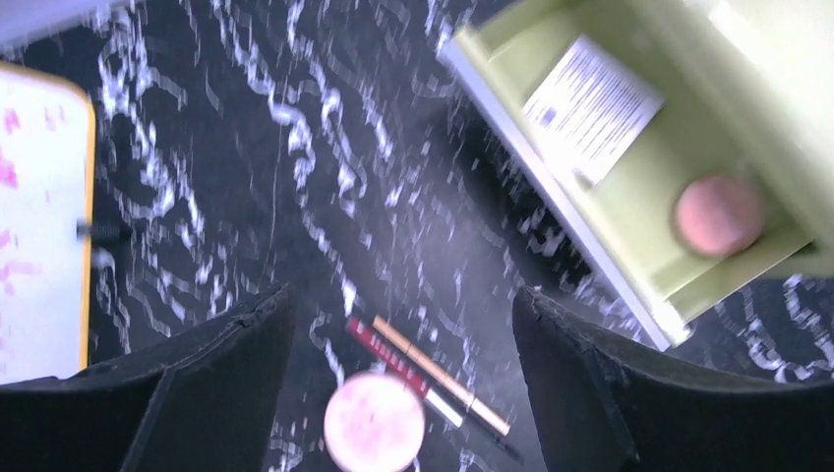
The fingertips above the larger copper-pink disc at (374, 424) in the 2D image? Yes.
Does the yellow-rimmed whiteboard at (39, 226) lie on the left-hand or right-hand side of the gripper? Left.
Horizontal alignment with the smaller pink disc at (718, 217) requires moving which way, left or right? Right.
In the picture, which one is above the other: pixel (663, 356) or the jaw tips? The jaw tips.
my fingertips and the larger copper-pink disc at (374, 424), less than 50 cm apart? Yes.
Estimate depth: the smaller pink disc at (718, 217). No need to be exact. 30 cm.
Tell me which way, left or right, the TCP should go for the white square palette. Right.
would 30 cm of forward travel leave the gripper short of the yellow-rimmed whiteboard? No.
